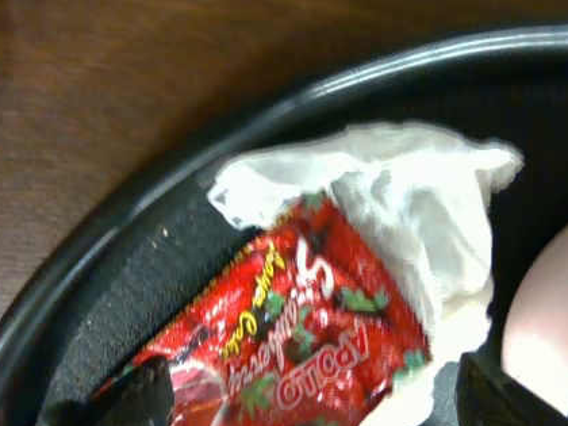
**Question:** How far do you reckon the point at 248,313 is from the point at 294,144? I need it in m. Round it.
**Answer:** 0.05

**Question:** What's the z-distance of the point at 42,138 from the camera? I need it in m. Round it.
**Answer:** 0.12

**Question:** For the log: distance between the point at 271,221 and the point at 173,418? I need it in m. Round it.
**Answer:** 0.07

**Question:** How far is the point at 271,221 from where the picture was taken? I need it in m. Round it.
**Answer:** 0.12

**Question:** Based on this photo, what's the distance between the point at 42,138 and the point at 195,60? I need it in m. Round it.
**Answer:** 0.05

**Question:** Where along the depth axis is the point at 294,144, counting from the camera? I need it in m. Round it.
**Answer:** 0.11

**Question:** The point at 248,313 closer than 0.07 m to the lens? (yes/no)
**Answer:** no

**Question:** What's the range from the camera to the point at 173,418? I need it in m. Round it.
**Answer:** 0.13

